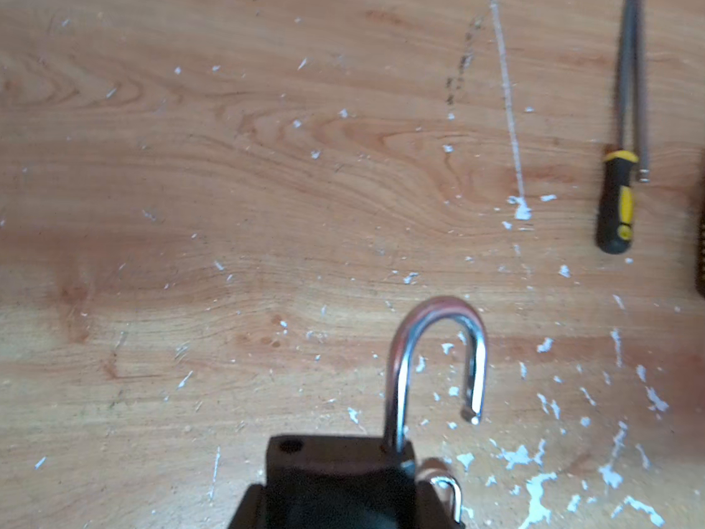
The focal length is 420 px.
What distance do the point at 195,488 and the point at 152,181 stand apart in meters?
0.140

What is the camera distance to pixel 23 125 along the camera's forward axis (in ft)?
0.617

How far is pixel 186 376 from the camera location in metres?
0.198

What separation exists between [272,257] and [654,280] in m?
0.248

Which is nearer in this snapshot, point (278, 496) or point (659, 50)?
point (278, 496)

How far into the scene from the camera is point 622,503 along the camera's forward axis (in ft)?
0.855

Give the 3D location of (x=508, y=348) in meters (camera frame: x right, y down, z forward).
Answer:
(0.091, 0.046, 0.249)

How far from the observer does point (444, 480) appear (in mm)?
229

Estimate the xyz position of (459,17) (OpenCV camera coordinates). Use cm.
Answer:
(6.5, -14.1, 26.0)

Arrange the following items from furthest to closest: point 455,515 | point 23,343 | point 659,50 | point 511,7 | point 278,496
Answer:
point 659,50 → point 511,7 → point 455,515 → point 23,343 → point 278,496

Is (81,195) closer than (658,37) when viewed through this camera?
Yes

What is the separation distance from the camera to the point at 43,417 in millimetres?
180

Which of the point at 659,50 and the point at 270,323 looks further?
the point at 659,50

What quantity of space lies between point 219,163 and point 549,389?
0.732 ft

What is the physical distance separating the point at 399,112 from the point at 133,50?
143 mm

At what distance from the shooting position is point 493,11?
267 mm

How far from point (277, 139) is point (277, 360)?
0.353 feet

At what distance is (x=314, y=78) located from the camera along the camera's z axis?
0.230 meters

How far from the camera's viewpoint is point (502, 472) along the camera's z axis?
0.788 feet

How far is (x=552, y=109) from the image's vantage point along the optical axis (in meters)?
0.273

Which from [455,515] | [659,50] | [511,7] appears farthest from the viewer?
[659,50]

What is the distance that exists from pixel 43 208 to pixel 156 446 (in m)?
0.116

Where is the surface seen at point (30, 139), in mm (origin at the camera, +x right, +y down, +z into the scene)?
(-150, -54, 188)
